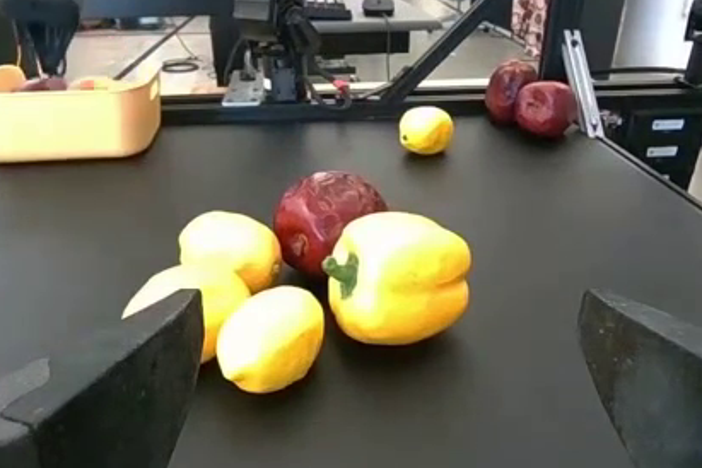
Hey, quick one: which is bigger in the real world, the yellow lemon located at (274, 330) or the yellow bell pepper?
yellow bell pepper

Is the yellow lemon on the right-hand or left-hand side of the yellow basket located at (53, 125) in this picture?
right

Which horizontal direction in the frame leads the yellow bell pepper to the yellow lemon?
left

